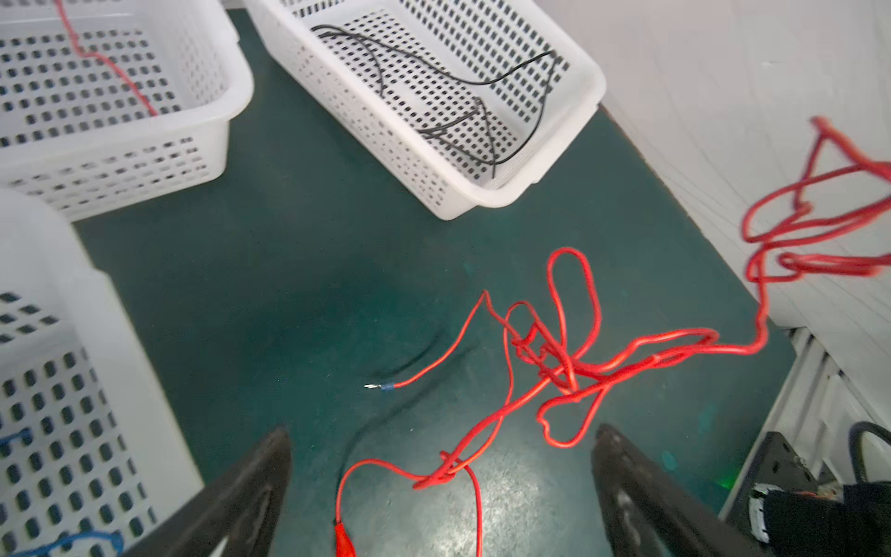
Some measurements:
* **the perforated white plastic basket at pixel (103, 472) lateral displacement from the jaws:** 207 mm to the left
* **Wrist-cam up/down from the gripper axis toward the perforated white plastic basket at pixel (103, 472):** down
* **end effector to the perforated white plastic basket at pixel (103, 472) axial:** 61 mm
